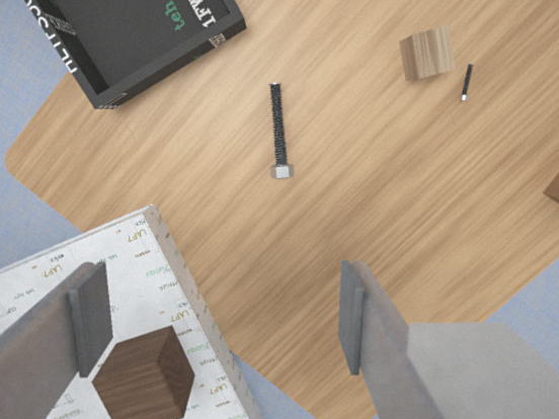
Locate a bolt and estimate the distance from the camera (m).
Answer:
(280, 138), 0.294 m

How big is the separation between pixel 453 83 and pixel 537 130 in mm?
76

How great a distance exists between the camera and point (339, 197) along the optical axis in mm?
318

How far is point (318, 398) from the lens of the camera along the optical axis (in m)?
0.36

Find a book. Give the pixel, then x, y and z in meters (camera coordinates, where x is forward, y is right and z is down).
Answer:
(137, 310), at (0.300, -0.108, 0.076)

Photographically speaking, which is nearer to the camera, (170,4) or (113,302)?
(170,4)

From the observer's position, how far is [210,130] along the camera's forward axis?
0.30 m

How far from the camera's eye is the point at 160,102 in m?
0.29

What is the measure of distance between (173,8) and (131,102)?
7.4cm

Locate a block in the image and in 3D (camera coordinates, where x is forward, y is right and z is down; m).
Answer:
(145, 382), at (0.262, -0.089, 0.114)

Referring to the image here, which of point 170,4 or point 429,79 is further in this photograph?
point 429,79

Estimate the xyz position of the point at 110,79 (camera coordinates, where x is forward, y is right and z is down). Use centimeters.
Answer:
(28.7, -12.4, -9.5)

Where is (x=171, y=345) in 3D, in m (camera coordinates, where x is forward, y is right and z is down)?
(0.290, -0.079, 0.099)

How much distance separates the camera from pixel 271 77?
293 millimetres

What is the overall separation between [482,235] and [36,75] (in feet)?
1.20

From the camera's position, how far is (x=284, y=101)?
0.30 meters

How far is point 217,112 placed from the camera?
0.30m

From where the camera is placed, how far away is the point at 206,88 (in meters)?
0.29

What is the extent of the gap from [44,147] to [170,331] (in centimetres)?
17.1
